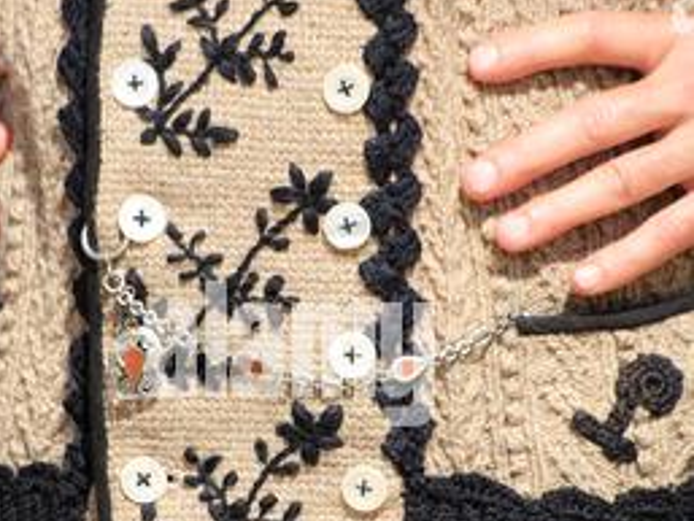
What's the distance to the silver chain at (298, 381) from the camera position in centimetres? Tell me briefly.
Answer: The silver chain at (298, 381) lies at roughly 82cm from the camera.
